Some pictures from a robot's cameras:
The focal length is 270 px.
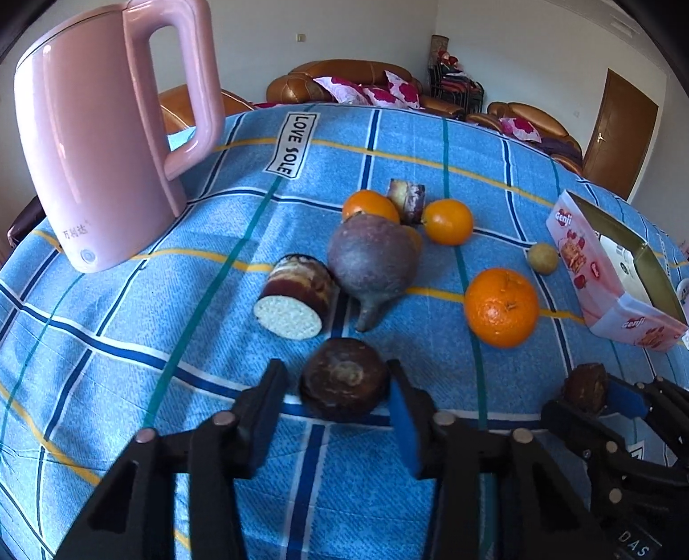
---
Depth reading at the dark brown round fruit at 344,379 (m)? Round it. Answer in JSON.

{"answer_m": 0.10}

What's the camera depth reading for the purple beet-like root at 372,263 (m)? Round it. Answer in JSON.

{"answer_m": 0.12}

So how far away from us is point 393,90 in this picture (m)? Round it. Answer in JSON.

{"answer_m": 2.29}

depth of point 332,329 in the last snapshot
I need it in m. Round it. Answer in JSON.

{"answer_m": 0.14}

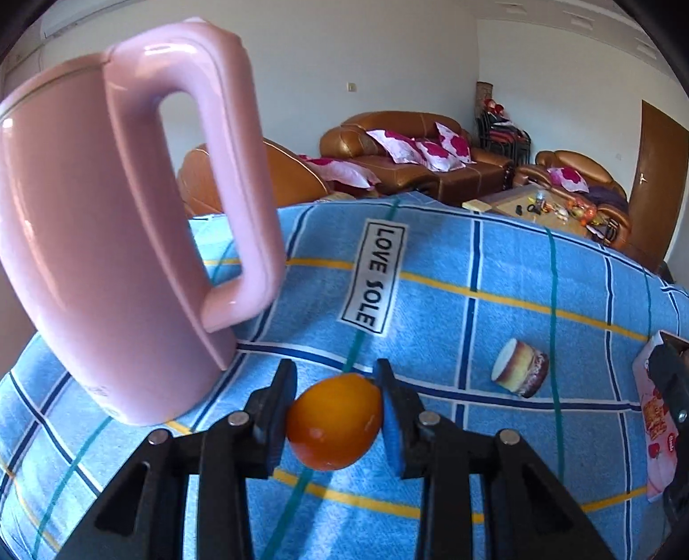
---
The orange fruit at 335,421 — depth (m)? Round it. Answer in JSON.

{"answer_m": 0.08}

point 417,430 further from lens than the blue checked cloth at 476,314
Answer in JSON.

{"answer": false}

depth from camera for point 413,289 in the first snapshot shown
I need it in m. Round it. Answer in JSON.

{"answer_m": 0.16}

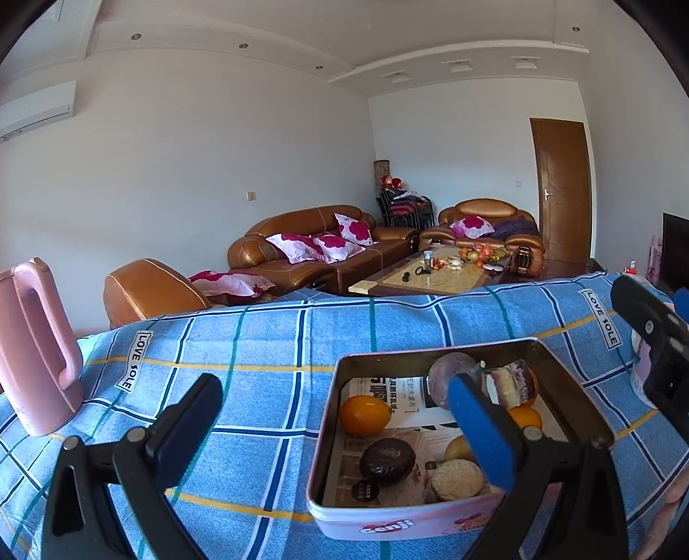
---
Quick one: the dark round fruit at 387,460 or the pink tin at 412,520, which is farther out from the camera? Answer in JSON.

{"answer": "dark round fruit"}

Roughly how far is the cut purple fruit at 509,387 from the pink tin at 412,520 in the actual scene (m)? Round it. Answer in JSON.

{"answer_m": 0.11}

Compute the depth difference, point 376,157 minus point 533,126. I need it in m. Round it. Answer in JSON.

{"answer_m": 1.53}

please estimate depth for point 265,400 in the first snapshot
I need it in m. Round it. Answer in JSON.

{"answer_m": 0.08}

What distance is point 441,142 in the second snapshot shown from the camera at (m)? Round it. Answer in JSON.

{"answer_m": 2.41}

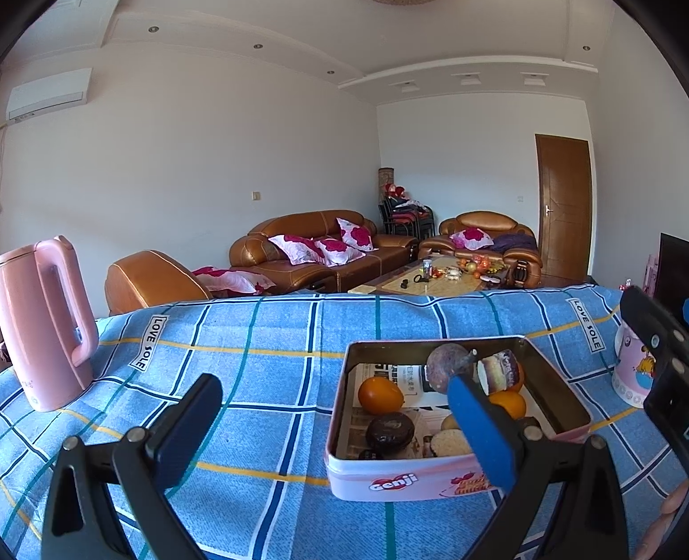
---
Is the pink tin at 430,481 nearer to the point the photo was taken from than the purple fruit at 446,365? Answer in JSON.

{"answer": true}

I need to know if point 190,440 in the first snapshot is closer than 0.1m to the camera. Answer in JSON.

{"answer": true}

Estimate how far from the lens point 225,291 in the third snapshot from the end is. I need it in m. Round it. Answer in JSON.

{"answer_m": 0.15}

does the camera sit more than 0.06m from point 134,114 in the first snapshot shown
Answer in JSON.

{"answer": true}

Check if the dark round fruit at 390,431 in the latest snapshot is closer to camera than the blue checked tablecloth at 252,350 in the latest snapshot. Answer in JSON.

{"answer": true}

